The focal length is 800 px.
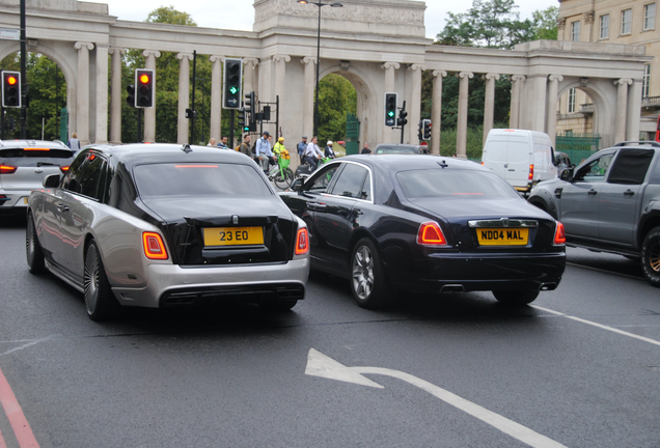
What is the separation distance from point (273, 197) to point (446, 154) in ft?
203

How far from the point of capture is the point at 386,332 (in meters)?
7.21

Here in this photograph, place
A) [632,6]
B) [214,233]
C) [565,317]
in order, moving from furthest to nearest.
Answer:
1. [632,6]
2. [565,317]
3. [214,233]

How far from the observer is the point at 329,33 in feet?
168

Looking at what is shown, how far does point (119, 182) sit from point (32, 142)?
10200 millimetres

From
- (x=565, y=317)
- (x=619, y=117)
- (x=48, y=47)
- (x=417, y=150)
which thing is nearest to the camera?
(x=565, y=317)

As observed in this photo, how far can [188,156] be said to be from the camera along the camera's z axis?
7777 millimetres

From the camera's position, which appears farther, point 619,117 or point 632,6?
point 632,6

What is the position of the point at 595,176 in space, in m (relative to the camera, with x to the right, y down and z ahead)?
(4.22, -0.75, 12.75)

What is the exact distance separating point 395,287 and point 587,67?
5513 centimetres

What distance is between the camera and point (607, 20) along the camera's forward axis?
74500 millimetres

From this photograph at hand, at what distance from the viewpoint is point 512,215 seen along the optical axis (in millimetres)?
7863

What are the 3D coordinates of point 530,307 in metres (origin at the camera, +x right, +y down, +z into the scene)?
(2.21, 0.92, 8.81)

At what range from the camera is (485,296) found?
9531mm

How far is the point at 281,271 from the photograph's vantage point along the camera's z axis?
6.92m

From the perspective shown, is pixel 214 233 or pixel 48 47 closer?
pixel 214 233

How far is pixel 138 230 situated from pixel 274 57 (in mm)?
45251

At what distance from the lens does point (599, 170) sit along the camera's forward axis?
12.8 meters

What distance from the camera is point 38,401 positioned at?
4.97 m

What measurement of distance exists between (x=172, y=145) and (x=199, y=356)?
9.24 feet

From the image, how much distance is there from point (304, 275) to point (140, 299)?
1.45 metres

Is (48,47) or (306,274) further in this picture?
(48,47)

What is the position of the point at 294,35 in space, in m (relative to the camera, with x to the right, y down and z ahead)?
(-2.25, -11.84, 50.38)
